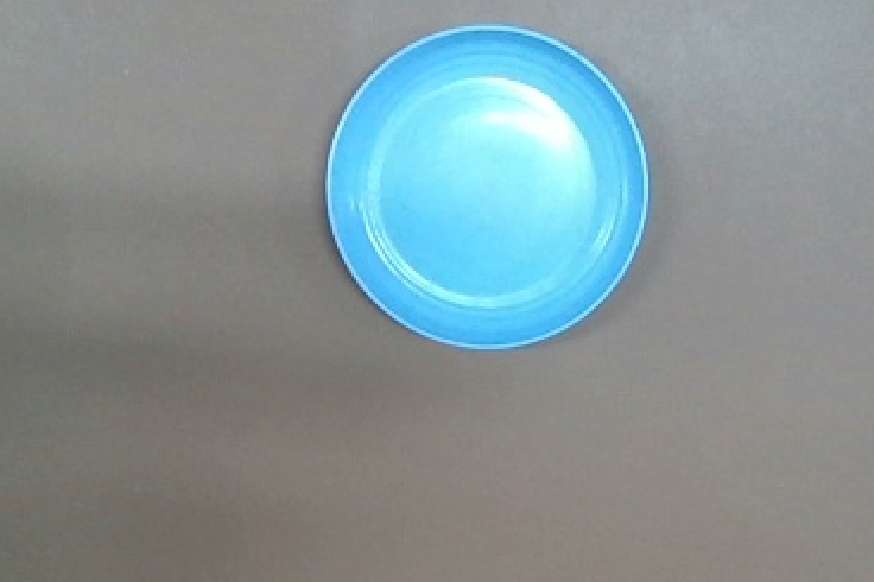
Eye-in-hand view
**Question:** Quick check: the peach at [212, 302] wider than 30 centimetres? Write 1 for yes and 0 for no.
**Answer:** Can't see any peach

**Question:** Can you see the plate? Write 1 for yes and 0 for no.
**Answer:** 1

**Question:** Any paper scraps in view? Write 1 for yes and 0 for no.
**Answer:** 0

